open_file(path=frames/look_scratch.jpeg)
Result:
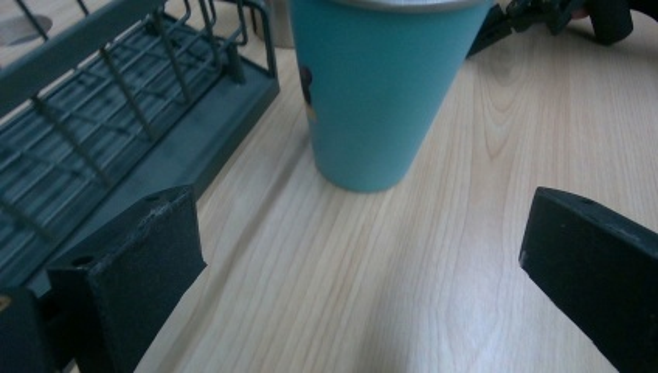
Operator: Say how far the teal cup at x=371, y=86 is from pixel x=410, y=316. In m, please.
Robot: 0.103
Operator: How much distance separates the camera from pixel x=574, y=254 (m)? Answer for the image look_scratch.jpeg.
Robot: 0.075
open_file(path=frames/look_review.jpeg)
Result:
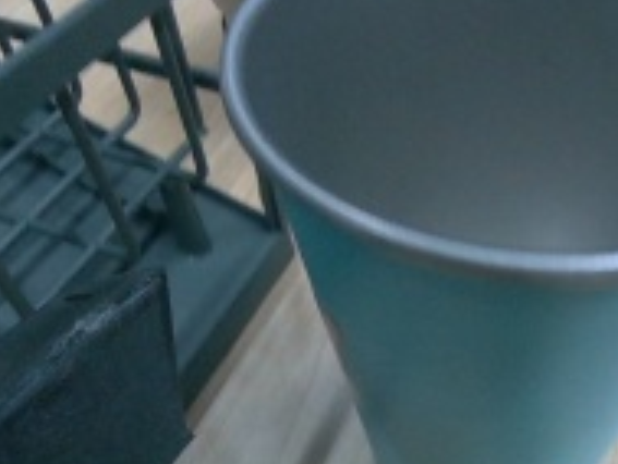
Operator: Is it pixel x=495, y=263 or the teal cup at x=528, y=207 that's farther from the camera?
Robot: teal cup at x=528, y=207
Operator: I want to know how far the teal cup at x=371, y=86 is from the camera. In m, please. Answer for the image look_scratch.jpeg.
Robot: 0.123
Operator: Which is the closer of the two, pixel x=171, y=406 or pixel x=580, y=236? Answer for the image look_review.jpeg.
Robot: pixel x=171, y=406
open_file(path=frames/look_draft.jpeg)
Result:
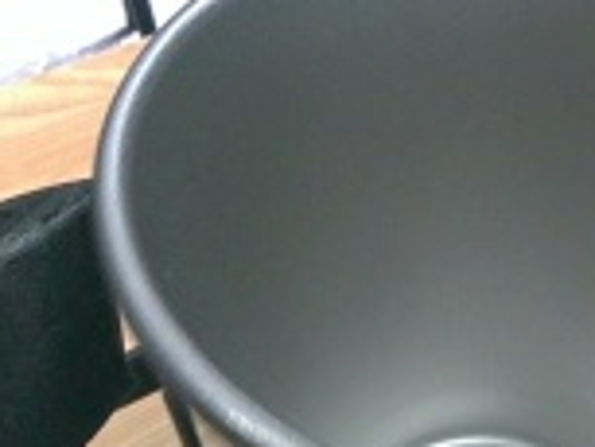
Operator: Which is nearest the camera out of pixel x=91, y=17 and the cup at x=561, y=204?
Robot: cup at x=561, y=204
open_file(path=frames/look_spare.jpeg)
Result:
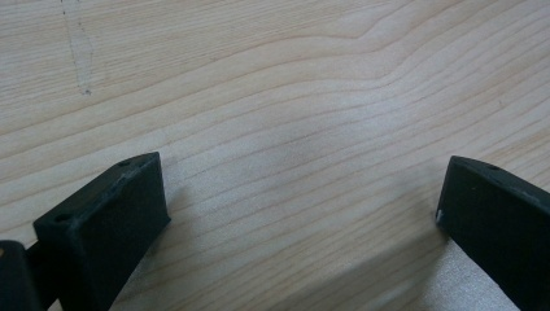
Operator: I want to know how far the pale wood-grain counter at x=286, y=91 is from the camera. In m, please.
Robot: 0.121
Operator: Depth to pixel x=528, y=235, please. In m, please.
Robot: 0.060
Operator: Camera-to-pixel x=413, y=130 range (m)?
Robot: 0.114
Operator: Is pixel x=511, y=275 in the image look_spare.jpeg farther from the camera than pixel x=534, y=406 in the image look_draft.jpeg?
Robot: no
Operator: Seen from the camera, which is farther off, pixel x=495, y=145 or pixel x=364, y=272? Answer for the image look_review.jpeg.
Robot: pixel x=495, y=145
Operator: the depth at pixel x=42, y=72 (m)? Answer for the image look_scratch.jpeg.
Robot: 0.098
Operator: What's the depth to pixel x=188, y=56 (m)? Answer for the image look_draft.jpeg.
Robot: 0.091
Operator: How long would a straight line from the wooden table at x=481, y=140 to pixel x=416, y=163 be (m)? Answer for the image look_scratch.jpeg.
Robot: 0.050
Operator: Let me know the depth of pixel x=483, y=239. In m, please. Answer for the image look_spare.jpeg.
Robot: 0.072
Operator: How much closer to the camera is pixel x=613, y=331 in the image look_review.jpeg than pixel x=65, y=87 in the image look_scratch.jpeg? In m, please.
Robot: 0.108
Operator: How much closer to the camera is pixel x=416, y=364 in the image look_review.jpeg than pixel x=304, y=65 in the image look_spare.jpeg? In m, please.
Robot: 0.029
